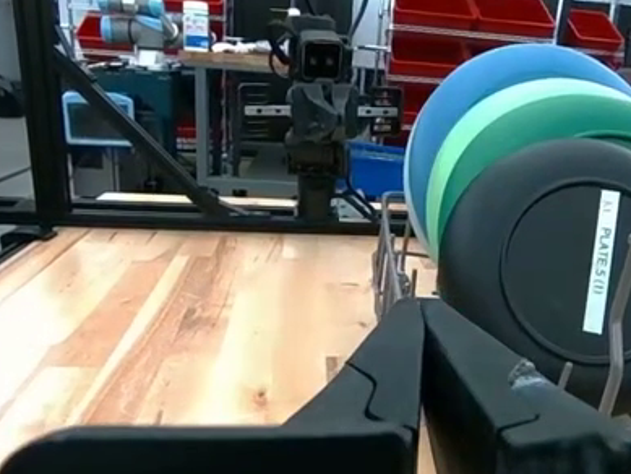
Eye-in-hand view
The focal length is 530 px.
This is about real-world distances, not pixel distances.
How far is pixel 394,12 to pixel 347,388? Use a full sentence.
The segment joining pixel 394,12 and pixel 347,388 has a length of 11.9 feet.
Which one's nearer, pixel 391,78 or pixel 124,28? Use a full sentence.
Comparing pixel 391,78 and pixel 124,28, the smaller distance from the camera belongs to pixel 124,28.
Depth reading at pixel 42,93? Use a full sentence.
In camera coordinates, pixel 42,93 has a depth of 2.3 feet.
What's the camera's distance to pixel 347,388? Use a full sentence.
Pixel 347,388 has a depth from the camera of 0.2 feet.
